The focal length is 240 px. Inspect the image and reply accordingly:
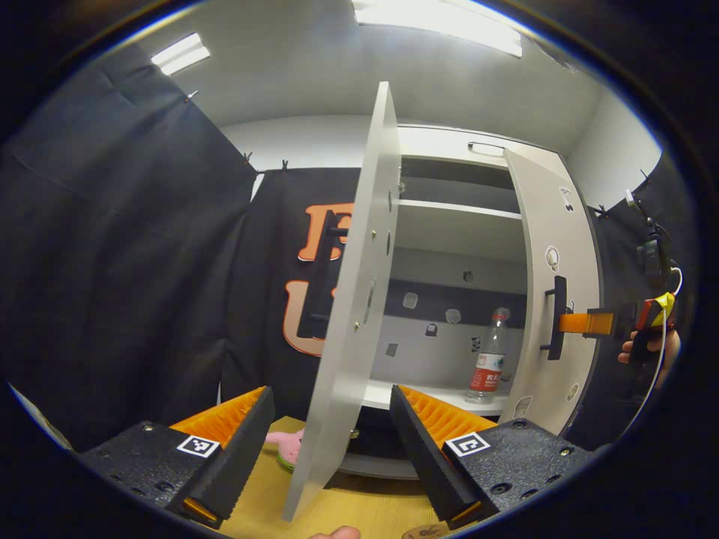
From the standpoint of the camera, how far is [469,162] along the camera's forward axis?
0.496m

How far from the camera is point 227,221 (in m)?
0.841

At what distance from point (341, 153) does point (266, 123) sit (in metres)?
0.999

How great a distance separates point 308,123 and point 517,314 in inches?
75.94

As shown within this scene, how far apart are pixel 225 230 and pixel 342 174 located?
60.5cm

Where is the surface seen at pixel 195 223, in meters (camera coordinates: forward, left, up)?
(0.660, 0.548, 0.183)

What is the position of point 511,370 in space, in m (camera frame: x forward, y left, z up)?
(0.565, -0.478, -0.341)

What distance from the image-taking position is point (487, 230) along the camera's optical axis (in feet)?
1.707

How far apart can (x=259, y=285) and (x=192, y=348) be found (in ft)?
1.233

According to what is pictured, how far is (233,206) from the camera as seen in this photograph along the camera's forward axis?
0.885 meters

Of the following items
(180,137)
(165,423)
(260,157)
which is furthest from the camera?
(260,157)

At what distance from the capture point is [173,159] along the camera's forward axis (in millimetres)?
511

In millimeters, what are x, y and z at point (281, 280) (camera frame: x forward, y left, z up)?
(881, 296, -47)

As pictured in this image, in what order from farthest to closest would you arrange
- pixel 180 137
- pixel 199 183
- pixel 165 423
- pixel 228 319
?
pixel 228 319 → pixel 199 183 → pixel 180 137 → pixel 165 423

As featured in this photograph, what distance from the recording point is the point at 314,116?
158.4 centimetres

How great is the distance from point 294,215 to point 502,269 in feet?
2.758

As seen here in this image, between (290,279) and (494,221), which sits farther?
(290,279)

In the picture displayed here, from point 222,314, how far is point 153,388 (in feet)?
1.375

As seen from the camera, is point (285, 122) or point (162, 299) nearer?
point (162, 299)

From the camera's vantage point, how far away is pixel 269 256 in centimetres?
92.4

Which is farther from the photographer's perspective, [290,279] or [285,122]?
[285,122]

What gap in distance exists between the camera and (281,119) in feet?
5.299

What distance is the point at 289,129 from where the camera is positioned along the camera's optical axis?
5.014ft
